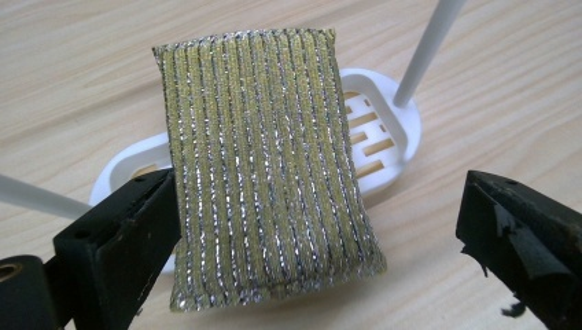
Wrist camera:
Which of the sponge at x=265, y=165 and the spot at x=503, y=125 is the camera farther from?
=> the spot at x=503, y=125
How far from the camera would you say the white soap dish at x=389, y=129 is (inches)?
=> 6.3in
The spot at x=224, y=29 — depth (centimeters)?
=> 20.6cm
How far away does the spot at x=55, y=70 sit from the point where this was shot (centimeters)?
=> 20.1cm
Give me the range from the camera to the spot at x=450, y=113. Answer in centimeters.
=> 17.6cm
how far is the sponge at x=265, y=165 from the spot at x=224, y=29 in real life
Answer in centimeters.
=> 12.7cm
